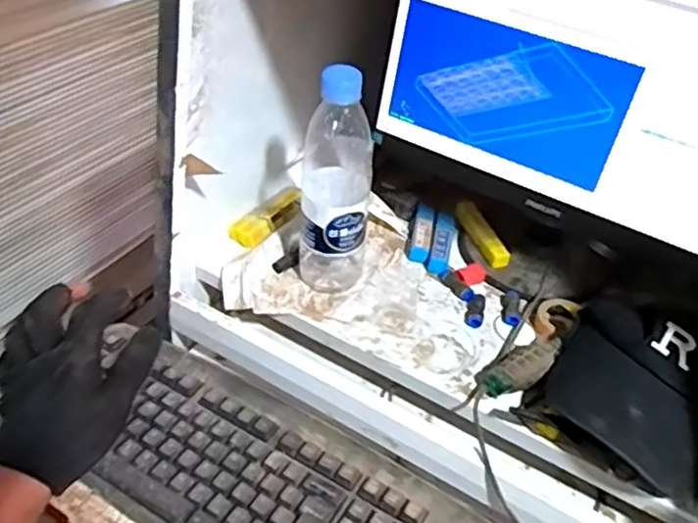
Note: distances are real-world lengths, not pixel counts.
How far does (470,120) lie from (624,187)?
0.17m

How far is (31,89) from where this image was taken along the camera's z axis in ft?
5.23

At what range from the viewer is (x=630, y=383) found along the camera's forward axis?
1.725 feet

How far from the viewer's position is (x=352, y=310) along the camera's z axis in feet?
2.14

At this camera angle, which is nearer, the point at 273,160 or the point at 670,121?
the point at 670,121

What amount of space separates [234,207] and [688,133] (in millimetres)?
442

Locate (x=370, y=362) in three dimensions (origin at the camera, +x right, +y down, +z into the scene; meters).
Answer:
(0.019, 0.094, 0.618)

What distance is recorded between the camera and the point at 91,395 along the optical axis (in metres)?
0.49

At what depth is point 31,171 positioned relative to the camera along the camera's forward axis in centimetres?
166.4

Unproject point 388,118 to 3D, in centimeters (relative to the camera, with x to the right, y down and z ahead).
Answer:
(4.4, -15.9, 74.1)

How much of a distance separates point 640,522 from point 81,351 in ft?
1.58

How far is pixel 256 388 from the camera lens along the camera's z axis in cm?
64.1

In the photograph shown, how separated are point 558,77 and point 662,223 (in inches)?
6.63

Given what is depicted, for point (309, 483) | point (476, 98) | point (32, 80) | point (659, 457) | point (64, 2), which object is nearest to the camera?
point (659, 457)

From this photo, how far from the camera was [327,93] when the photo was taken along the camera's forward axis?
54.5 cm

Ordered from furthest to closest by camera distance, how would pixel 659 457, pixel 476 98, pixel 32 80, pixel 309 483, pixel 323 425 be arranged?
pixel 32 80, pixel 476 98, pixel 323 425, pixel 309 483, pixel 659 457

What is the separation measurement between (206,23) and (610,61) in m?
0.35

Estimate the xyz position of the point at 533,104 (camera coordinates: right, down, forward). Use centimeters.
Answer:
(17.9, -15.3, 64.9)

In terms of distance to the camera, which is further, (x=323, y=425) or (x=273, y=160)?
(x=273, y=160)

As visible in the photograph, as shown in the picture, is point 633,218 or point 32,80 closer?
point 633,218

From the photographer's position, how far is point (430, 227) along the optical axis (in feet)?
2.43

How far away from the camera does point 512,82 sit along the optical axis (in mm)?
650

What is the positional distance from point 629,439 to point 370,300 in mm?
270
